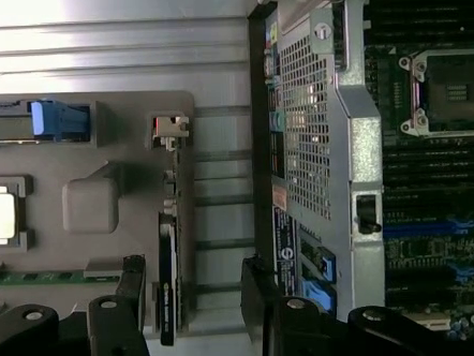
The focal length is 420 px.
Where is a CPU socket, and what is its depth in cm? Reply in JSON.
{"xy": [457, 84], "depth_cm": 36.1}
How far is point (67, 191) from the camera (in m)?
0.231
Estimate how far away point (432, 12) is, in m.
0.359
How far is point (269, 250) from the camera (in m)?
0.366
